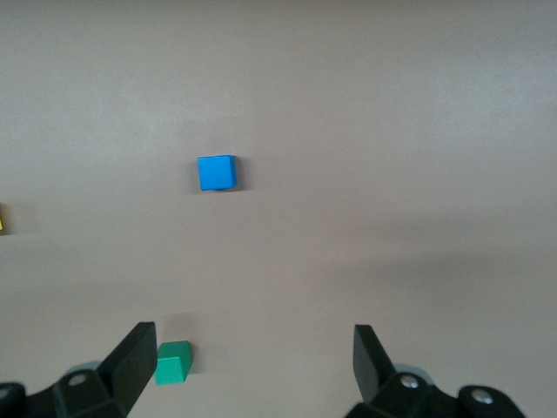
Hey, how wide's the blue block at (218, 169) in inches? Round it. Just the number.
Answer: 2
